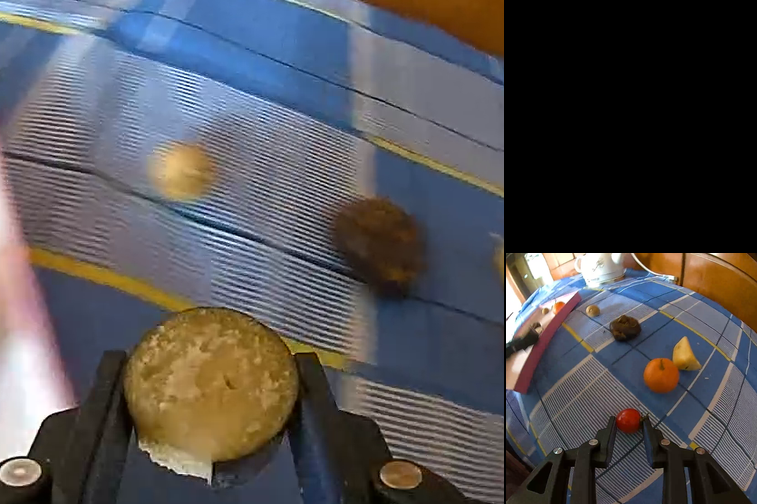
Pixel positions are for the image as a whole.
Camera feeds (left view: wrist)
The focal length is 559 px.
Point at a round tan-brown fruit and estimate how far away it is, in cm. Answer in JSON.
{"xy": [210, 387], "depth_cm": 9.9}
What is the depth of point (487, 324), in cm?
24.1
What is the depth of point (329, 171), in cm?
28.8
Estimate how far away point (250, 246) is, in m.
0.236
